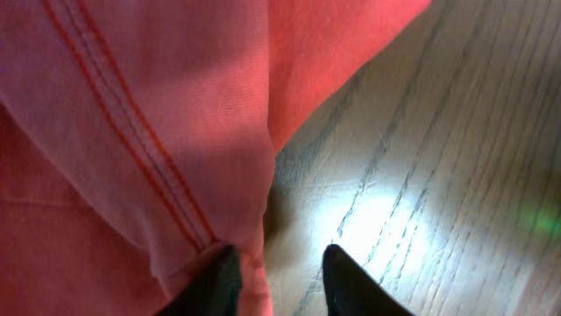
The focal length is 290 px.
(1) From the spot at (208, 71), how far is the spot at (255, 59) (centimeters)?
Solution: 1.4 cm
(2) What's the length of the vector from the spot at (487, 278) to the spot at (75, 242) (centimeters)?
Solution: 17.1 cm
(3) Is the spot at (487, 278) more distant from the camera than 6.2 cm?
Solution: yep
